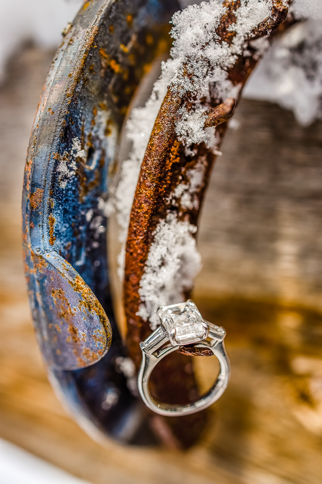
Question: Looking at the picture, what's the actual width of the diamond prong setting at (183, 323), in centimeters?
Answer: My estimate is 0.9 cm.

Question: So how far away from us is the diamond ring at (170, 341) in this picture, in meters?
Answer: About 0.069 m from the camera.

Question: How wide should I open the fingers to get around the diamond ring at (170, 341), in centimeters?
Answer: Best guess: 1.9 cm.

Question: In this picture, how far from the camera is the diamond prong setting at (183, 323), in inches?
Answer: Somewhere near 2.7 in.

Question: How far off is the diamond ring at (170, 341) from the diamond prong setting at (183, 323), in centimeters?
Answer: It comes to 0.4 cm.

